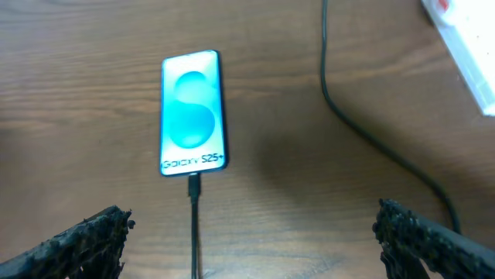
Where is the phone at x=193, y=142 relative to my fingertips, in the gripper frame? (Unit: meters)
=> 0.058m to the left, then 0.048m down, then 0.179m forward.
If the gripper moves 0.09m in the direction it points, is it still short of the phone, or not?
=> Yes.
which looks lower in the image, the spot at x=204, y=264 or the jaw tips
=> The spot at x=204, y=264.
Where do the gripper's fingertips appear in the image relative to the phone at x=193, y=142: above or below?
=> Below.
